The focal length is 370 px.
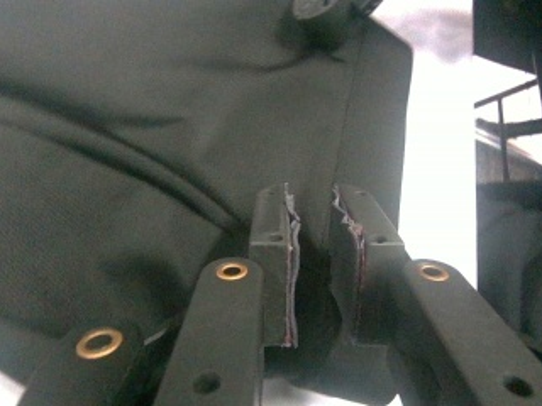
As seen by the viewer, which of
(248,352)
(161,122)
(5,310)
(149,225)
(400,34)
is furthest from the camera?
(400,34)

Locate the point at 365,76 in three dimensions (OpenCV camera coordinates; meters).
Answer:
(0.049, -0.065, 0.190)

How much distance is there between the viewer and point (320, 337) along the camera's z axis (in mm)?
98

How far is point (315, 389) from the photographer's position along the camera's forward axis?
0.097 m

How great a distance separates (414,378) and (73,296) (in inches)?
3.19

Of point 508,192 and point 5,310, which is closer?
point 5,310

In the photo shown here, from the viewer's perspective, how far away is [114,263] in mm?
100

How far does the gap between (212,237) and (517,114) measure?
1321mm

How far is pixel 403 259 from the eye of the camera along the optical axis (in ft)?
0.250

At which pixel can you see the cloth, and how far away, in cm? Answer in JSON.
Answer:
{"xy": [127, 153], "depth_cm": 12.3}

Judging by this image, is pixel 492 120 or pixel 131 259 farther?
pixel 492 120

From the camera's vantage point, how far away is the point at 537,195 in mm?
252

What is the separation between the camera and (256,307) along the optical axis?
6.4 centimetres

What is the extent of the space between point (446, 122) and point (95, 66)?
17.7cm

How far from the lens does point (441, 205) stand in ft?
0.568

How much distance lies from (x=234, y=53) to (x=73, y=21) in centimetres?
6.9

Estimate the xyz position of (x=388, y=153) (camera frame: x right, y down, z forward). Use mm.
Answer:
(54, -23, 167)

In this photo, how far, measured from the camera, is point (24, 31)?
0.141m
